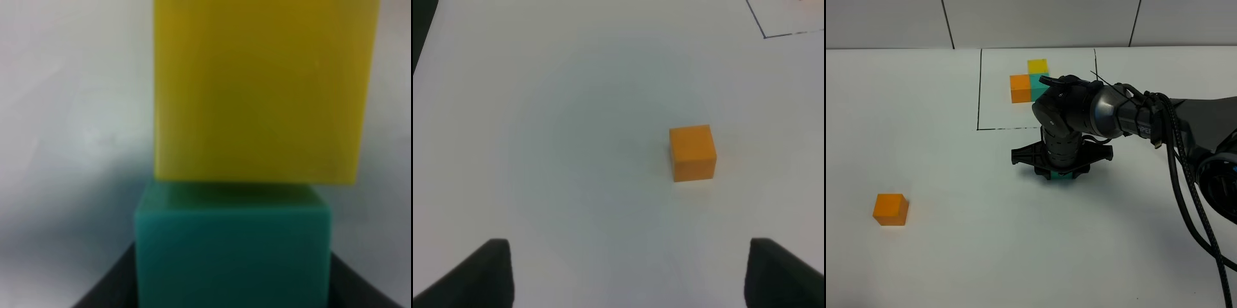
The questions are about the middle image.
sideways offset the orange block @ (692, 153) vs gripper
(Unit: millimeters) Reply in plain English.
The sideways correction needed to align the end effector with the orange block @ (692, 153) is 77 millimeters right.
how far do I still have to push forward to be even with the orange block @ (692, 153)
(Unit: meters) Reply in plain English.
Moving straight along its axis, the tool tip reaches the level of the orange block @ (692, 153) after 0.227 meters.
